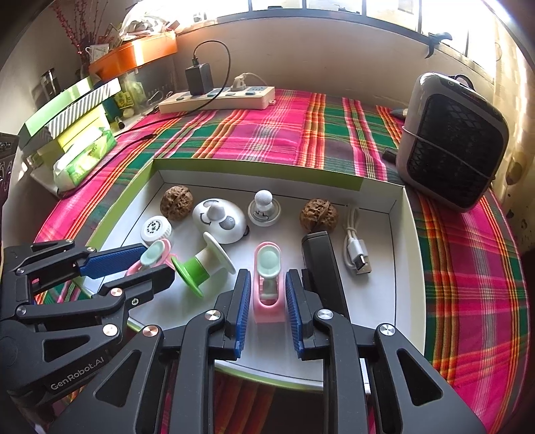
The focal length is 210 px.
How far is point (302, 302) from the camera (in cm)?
8.8
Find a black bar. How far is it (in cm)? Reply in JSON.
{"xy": [321, 267], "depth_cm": 11.3}
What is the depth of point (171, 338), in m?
0.065
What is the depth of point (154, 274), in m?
0.113
